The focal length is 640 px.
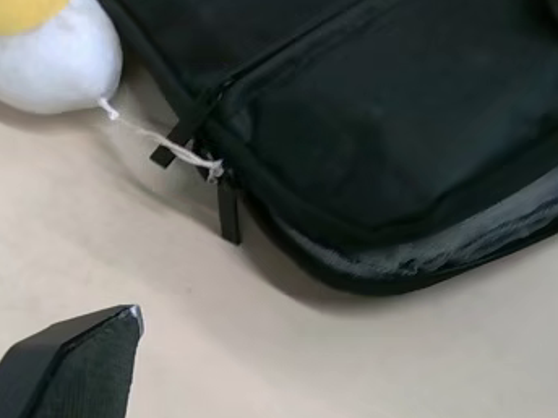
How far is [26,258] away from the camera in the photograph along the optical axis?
22.8 centimetres

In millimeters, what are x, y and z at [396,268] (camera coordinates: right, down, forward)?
(40, 20, 217)

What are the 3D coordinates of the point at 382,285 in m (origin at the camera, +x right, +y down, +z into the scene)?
(0.035, 0.027, 0.217)

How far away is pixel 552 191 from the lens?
0.233 meters

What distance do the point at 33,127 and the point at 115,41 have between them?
50mm

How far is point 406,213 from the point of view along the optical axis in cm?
20.3

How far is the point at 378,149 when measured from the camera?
20.7cm

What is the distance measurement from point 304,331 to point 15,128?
15.4cm

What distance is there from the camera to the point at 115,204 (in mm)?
245

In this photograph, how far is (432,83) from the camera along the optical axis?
0.219 meters

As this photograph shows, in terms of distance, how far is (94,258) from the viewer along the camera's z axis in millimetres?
228

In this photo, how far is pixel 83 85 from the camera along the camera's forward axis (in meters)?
0.260

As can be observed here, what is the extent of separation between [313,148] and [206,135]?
44 mm

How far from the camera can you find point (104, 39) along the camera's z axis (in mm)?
267

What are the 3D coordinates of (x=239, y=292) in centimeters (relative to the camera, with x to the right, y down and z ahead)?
(-1.4, 2.9, 21.8)

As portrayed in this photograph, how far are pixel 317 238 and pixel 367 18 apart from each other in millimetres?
90
